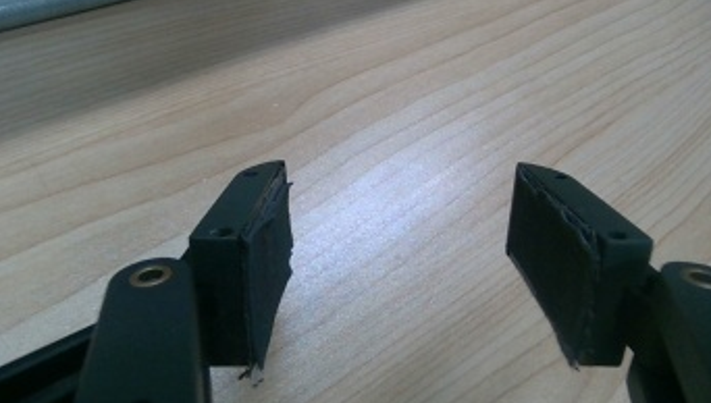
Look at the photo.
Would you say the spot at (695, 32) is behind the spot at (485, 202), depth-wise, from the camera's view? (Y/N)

Y

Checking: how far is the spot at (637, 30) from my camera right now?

About 23.8 centimeters

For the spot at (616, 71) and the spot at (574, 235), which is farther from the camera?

The spot at (616, 71)

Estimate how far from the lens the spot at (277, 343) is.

About 12.6 centimeters

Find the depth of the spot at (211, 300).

About 7.7 centimeters

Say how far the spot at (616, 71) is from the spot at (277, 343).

About 20.4 centimeters

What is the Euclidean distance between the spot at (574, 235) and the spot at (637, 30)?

About 21.7 centimeters

